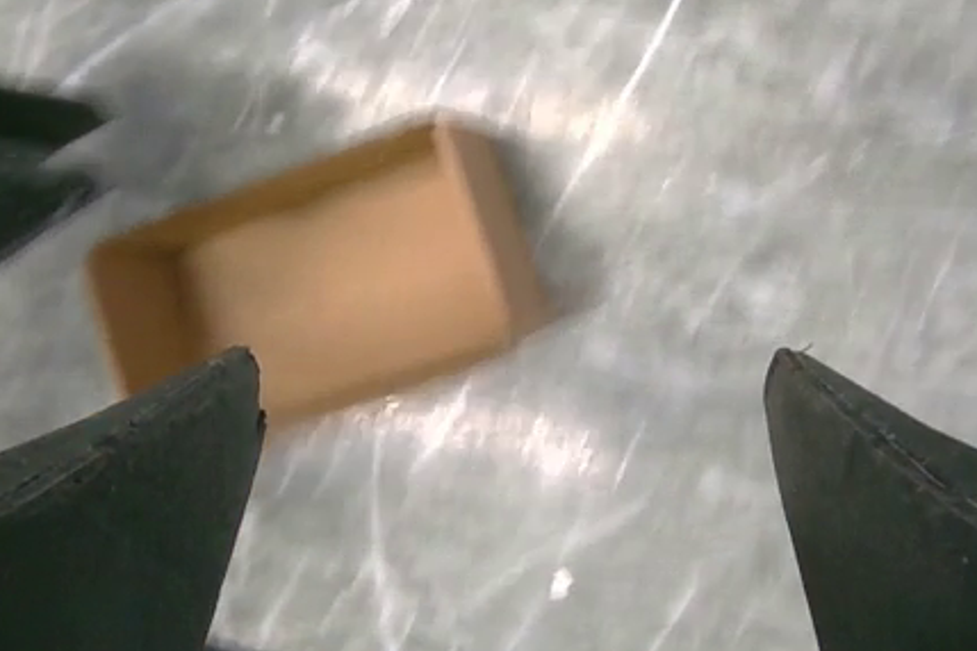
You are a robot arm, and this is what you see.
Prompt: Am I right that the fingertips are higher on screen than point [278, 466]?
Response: yes

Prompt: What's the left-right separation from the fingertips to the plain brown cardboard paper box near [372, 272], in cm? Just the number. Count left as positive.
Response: 7.3

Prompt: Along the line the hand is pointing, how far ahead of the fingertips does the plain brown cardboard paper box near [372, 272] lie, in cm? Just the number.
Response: 17.4

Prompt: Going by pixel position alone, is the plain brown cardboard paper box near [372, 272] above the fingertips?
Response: yes

